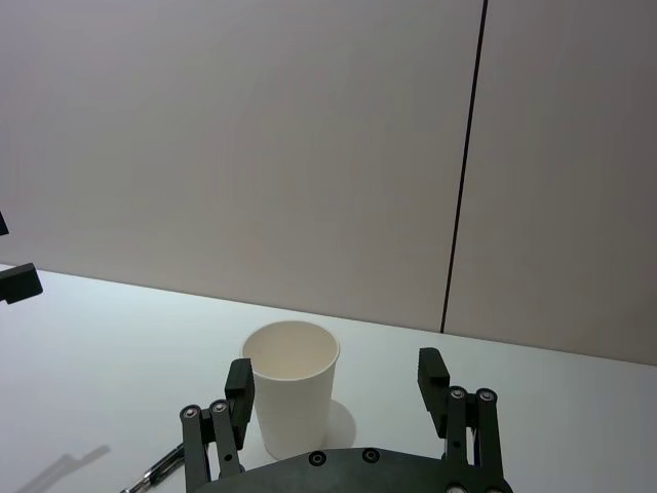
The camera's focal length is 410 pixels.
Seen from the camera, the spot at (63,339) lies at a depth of 55 cm.
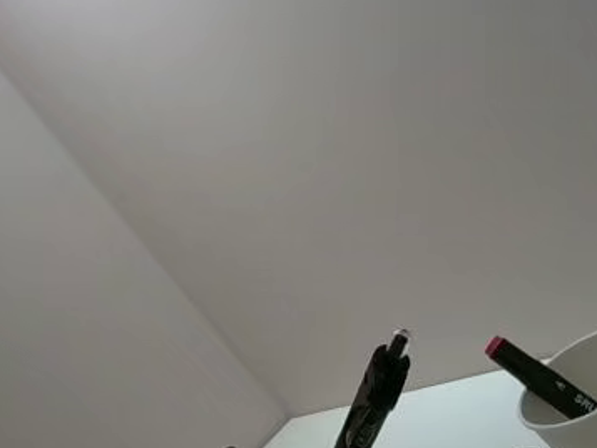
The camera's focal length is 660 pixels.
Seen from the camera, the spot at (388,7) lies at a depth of 58 cm.
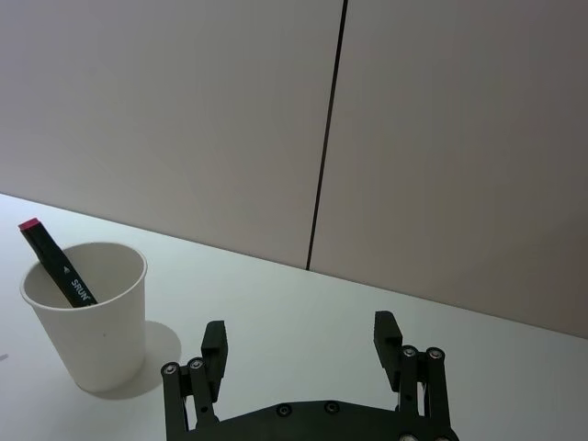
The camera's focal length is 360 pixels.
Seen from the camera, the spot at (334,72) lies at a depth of 37 cm.
